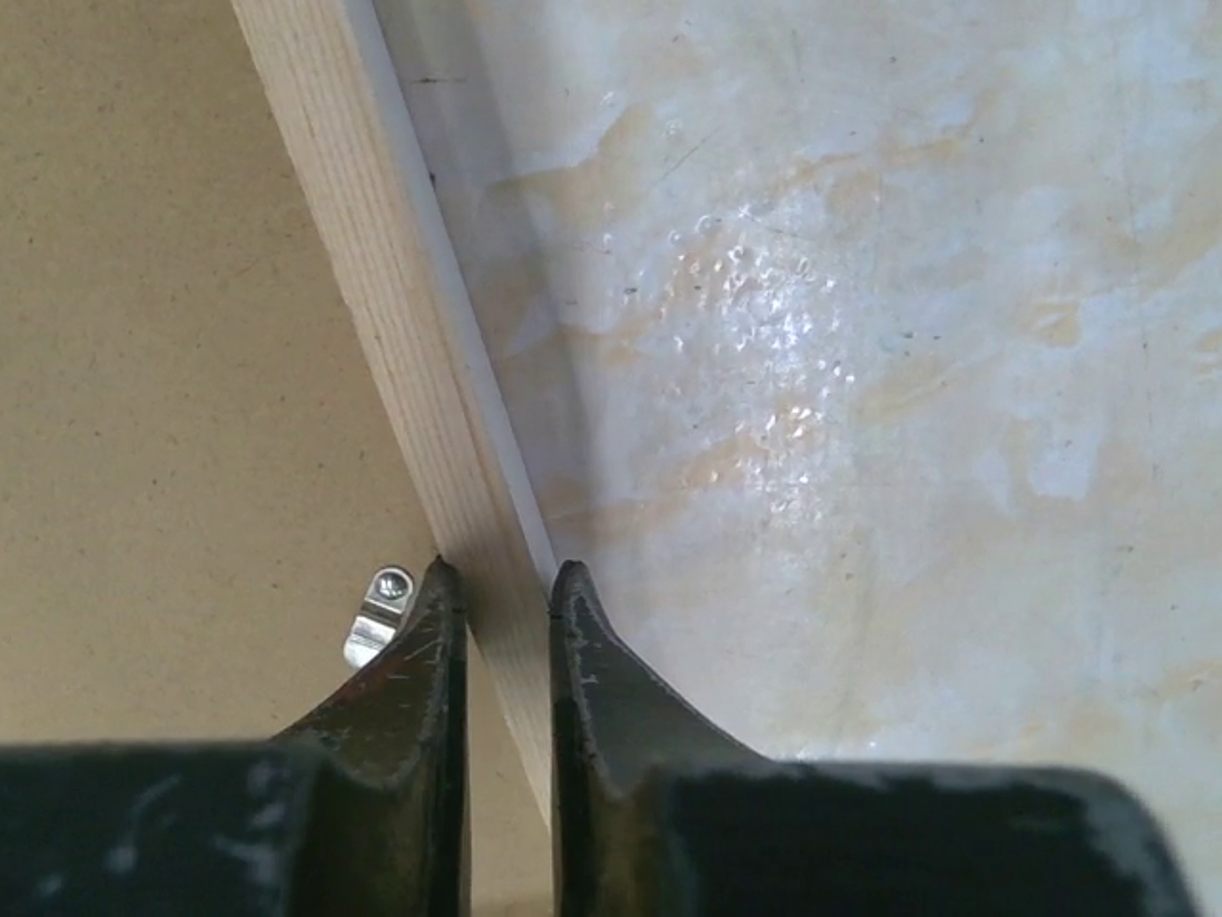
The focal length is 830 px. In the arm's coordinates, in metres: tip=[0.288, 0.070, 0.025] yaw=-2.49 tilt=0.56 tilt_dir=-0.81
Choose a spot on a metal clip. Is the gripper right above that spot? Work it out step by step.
Metal clip: pixel (390, 591)
Where the gripper would land: (525, 547)
Error right in the picture ≈ -0.027 m
Error up in the picture ≈ -0.011 m
Picture right, in the arm's axes = (cos(yaw), sin(yaw)) = (cos(-2.49), sin(-2.49)) = (-0.795, -0.606)
Picture up, in the arm's axes = (-sin(yaw), cos(yaw)) = (0.606, -0.795)
Move = error right × picture right + error up × picture up = -0.027 × (-0.795, -0.606) + (-0.011) × (0.606, -0.795) = (0.015, 0.025) m
New position = tip + move = (0.288, 0.070) + (0.015, 0.025) = (0.303, 0.095) m
Distance to move = √(0.015² + 0.025²) = 0.029 m
Lined up (within 0.02 m)? 0.029 ≥ 0.02, so no
